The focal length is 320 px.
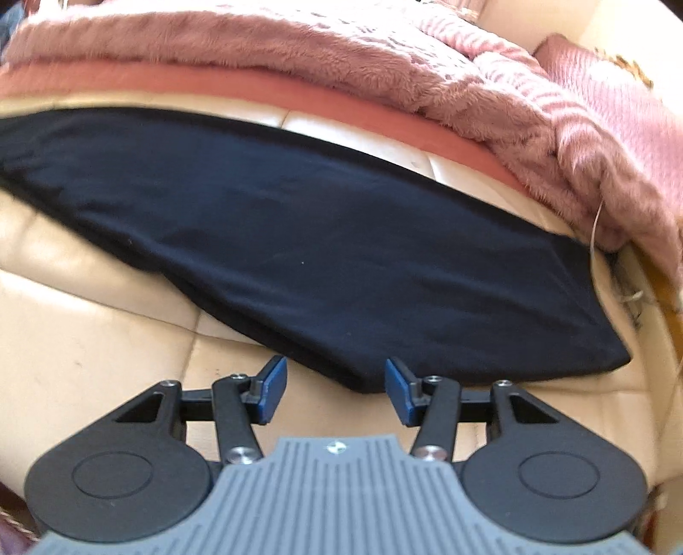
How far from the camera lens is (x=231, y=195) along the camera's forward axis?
243mm

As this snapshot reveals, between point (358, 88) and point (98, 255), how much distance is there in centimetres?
42.8

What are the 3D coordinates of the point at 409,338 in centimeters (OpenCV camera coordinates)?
(4.9, 3.6, 21.7)

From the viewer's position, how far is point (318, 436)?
0.17 m

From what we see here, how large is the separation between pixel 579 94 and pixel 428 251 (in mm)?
1976

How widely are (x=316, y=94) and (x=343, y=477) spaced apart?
483mm

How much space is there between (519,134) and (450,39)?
115.1cm

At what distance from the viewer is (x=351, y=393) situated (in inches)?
7.46

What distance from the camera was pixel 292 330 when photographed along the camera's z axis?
197mm

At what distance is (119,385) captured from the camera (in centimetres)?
14.9

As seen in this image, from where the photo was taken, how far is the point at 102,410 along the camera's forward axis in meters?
0.14

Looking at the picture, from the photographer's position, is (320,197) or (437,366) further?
(320,197)

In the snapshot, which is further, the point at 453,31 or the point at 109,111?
the point at 453,31

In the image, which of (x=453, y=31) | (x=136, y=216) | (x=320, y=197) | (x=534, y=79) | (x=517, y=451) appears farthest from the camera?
(x=453, y=31)

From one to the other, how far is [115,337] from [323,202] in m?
0.20

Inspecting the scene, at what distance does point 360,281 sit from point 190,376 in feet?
0.44

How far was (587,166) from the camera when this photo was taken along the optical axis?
350mm

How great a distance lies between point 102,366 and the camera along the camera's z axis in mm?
150

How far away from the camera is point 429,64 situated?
0.46 m

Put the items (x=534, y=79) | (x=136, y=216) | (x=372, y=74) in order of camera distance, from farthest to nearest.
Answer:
(x=534, y=79), (x=372, y=74), (x=136, y=216)

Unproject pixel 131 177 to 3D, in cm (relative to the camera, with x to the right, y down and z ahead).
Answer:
(-18.4, -9.6, 22.6)

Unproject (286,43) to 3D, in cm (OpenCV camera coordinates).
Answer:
(-8.0, -36.8, 37.5)

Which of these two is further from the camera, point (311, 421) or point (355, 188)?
point (355, 188)
